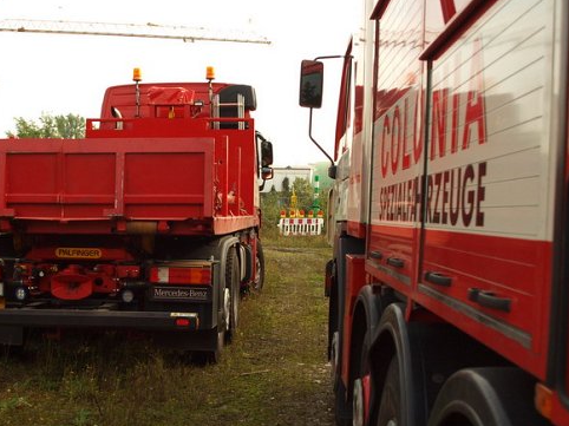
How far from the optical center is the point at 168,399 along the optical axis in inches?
240

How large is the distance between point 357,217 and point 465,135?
2689 millimetres

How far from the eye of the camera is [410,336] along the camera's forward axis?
2765 millimetres

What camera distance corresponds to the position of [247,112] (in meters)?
10.9

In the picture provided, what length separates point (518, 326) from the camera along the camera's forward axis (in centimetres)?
164

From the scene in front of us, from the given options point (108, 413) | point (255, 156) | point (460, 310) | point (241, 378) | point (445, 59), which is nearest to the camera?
point (460, 310)

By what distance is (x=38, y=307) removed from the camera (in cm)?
670

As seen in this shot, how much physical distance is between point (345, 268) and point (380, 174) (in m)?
1.26

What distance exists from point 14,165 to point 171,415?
2.45 metres

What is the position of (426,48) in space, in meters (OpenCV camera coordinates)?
(0.48, -0.55, 2.70)

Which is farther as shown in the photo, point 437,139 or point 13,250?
point 13,250

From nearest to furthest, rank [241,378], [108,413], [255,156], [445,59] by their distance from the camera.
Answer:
[445,59] < [108,413] < [241,378] < [255,156]

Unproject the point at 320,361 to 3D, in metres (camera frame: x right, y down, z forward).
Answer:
(0.36, 1.49, 7.73)

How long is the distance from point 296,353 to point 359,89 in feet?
12.5

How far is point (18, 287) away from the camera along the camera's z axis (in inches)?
265

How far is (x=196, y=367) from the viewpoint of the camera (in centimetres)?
717

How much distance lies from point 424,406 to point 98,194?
4.28 m

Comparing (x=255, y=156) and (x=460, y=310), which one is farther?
(x=255, y=156)

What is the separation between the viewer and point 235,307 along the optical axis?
27.3 feet

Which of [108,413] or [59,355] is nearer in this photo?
[108,413]

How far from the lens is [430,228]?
2.60 meters

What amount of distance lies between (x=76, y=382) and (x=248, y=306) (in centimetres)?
475

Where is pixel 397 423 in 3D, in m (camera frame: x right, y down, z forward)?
(0.41, 0.76, 2.82)
